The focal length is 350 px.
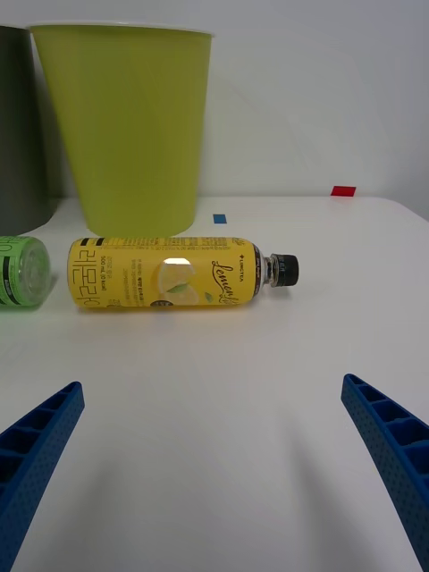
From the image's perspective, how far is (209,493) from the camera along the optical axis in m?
0.194

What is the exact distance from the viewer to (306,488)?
0.198 meters

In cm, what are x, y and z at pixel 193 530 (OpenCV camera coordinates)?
(-1.0, 12.5, 17.8)

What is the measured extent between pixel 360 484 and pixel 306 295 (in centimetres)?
19.5

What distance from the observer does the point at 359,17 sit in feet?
1.608

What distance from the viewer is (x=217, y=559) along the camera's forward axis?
168 mm

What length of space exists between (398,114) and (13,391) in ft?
2.154

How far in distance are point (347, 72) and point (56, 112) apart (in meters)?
0.424

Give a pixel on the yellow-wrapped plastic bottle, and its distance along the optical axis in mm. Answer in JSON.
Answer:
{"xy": [164, 274], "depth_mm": 299}

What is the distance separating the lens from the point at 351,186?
25.01 inches

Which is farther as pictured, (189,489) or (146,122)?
(146,122)

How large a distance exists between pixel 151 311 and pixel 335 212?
38.3 cm

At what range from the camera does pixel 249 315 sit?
33.2 centimetres

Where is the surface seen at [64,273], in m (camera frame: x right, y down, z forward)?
(-0.164, -0.015, 0.385)

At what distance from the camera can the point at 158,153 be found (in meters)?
0.400

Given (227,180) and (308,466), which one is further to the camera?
(227,180)

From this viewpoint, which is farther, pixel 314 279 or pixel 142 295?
pixel 314 279

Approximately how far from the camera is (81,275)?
0.293 meters
